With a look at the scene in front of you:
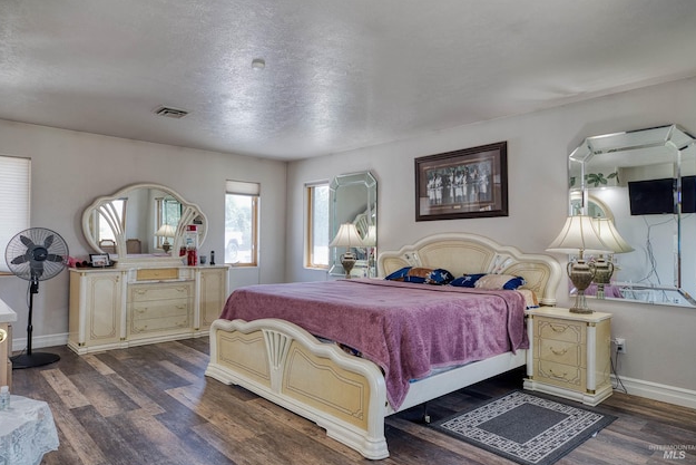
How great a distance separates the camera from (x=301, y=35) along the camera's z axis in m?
2.62

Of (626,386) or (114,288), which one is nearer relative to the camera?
(626,386)

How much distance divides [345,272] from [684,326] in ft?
11.5

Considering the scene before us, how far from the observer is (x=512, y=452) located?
8.16ft

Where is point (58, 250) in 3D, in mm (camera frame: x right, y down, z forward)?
(-2846, 175, 4313)

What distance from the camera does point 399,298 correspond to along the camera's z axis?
128 inches

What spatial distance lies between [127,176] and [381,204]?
10.3 ft

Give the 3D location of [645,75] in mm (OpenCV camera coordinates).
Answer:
(2181, -1152, 3238)

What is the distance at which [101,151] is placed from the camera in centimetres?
518

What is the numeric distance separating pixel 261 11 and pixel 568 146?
291 cm

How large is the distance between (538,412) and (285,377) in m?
1.80

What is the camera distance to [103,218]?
16.7 feet

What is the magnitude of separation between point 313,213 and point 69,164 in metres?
3.17

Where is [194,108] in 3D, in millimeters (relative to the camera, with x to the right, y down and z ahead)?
(-1426, -1147, 4080)

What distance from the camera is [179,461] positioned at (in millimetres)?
2355

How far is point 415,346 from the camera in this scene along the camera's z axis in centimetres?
265

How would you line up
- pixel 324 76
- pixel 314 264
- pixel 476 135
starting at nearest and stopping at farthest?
pixel 324 76, pixel 476 135, pixel 314 264

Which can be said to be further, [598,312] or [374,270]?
[374,270]

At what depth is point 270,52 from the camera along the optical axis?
9.38 feet

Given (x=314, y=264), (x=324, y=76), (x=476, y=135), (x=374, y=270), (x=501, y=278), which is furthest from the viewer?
(x=314, y=264)

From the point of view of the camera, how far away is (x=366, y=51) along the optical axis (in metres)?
2.86

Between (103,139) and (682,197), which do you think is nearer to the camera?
(682,197)

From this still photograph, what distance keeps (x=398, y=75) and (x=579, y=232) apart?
1.86 m
